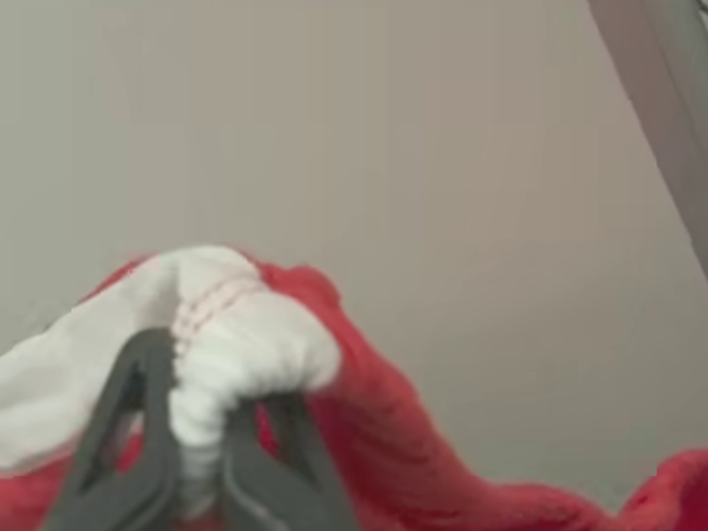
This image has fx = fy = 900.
The depth of the spot at pixel (x=569, y=195) is 43.0 cm.
The depth of the spot at pixel (x=427, y=147) is 43.3 cm.
The depth of the spot at pixel (x=577, y=70) is 39.5 cm.
The depth of the spot at pixel (x=527, y=22) is 38.5 cm.
The depth of the spot at pixel (x=705, y=277) is 44.0 cm.
The depth of the spot at pixel (x=403, y=332) is 50.9 cm.
The z-distance from the camera to the spot at pixel (x=549, y=405) is 51.1 cm.
